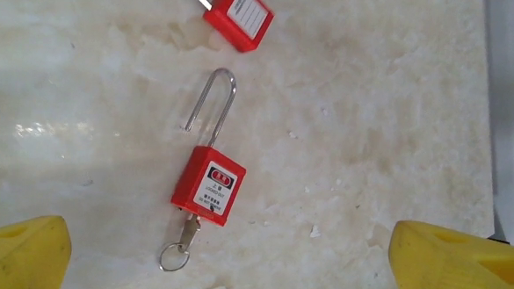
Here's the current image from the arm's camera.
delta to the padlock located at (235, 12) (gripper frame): right: 4 mm, up: 24 mm, forward: 194 mm
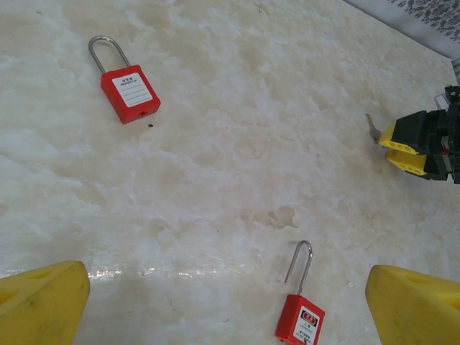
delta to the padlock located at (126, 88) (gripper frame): left: 94 mm, up: 29 mm, forward: 202 mm
